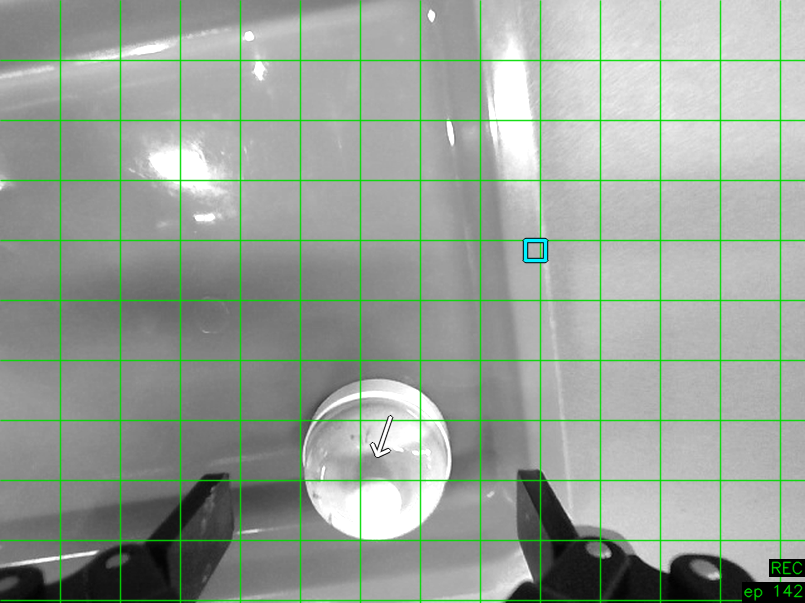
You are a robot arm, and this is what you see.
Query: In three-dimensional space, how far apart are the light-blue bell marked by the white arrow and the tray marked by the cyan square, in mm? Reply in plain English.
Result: approx 95 mm
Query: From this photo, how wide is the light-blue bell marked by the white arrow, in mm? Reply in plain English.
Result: Looks like 60 mm.
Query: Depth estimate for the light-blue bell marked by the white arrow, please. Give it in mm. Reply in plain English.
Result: The camera is 183 mm from the light-blue bell marked by the white arrow.
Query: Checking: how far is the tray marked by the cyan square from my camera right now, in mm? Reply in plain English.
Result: It's roughly 172 mm from the lens.
